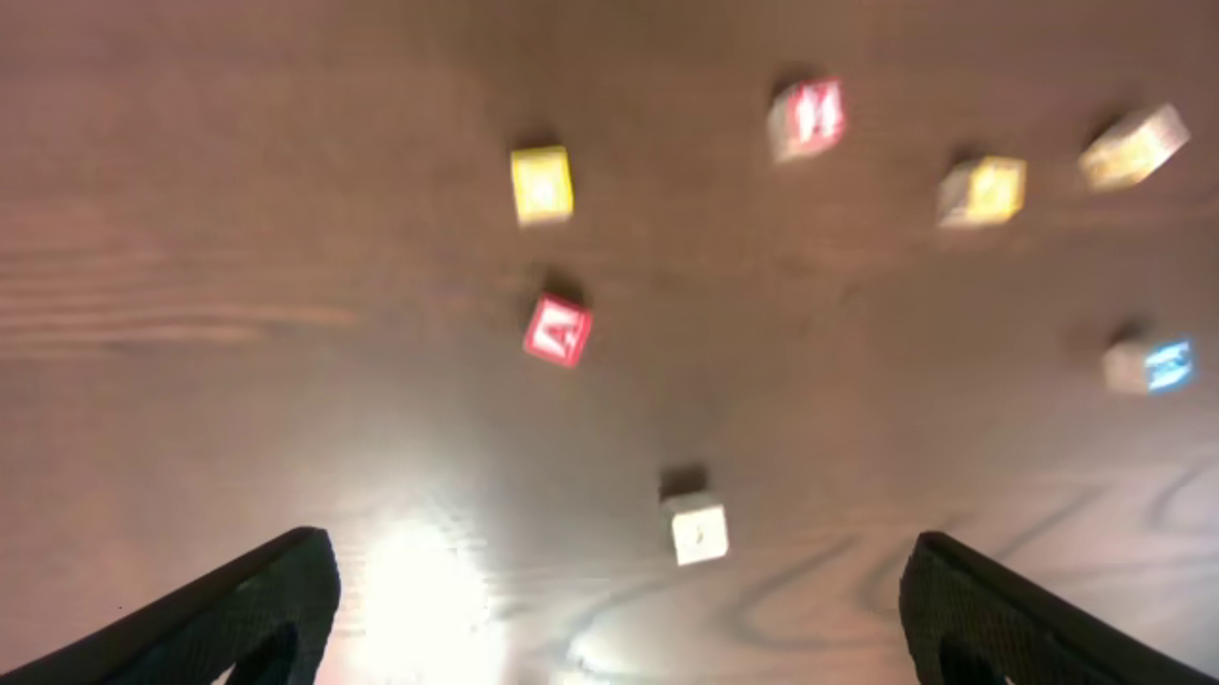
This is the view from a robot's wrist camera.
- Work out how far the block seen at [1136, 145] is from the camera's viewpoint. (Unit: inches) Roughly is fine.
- 15 in
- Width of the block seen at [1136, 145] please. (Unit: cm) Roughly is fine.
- 4 cm
